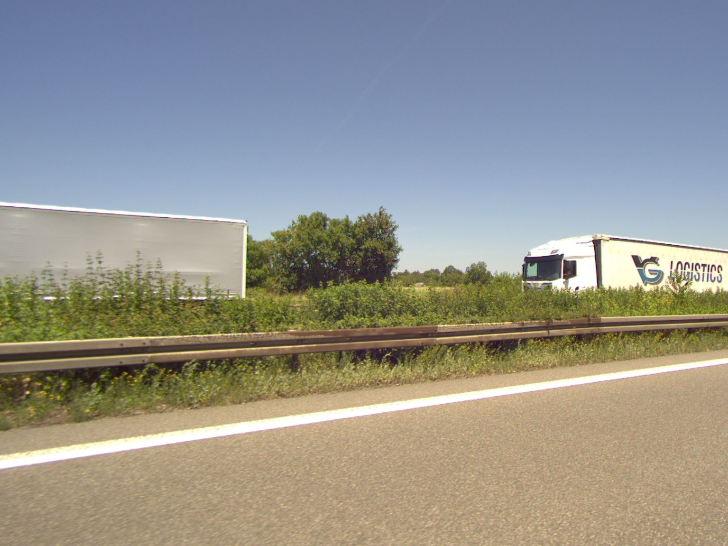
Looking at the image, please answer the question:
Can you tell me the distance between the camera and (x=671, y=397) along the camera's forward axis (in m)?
5.51

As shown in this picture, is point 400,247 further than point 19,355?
Yes

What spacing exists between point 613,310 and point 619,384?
439cm

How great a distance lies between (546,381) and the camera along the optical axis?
6.38m

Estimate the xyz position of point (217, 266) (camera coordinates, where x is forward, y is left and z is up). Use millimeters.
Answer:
(17970, 5413, 238)

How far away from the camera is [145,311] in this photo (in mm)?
6676

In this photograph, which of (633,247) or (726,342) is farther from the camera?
(633,247)

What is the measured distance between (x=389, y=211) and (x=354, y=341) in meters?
43.3

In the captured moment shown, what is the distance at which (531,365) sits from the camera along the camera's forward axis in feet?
24.7

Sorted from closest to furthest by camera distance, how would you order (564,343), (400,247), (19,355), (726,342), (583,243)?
(19,355) < (564,343) < (726,342) < (583,243) < (400,247)

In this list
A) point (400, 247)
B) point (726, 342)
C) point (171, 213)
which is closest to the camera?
point (726, 342)

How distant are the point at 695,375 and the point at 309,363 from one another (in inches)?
230

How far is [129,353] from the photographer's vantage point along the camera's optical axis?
5.53 metres

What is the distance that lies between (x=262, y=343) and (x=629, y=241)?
22.4m

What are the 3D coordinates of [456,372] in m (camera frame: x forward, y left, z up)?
(6.92, -1.40, -1.43)

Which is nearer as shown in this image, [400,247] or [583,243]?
[583,243]

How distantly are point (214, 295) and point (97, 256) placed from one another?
5.40 feet

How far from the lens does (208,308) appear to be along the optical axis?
7352 mm

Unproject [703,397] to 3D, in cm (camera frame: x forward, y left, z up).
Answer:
(557, -429, -152)

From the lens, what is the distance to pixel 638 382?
620 centimetres

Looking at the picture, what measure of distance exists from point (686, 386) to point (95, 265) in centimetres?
828

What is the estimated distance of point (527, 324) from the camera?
8.29m

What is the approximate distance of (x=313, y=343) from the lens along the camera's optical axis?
21.1 ft
